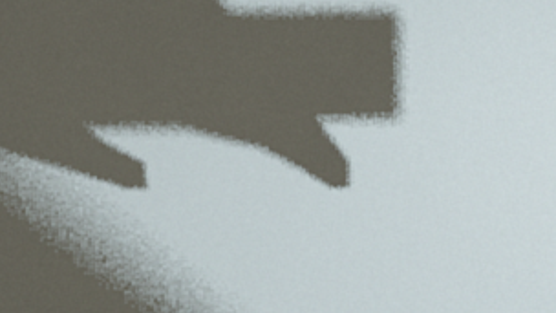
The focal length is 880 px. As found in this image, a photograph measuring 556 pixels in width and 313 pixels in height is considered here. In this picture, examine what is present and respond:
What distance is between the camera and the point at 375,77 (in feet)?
0.708

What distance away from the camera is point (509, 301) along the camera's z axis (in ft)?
0.750

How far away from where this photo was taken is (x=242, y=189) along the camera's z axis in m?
0.228

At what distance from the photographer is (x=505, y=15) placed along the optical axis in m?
0.208

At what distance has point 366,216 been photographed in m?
0.226

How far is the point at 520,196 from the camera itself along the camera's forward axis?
8.66 inches

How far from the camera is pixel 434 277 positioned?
0.229 metres

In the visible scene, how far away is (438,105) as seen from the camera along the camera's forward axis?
21.6 cm

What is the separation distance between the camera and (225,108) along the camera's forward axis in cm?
22.2
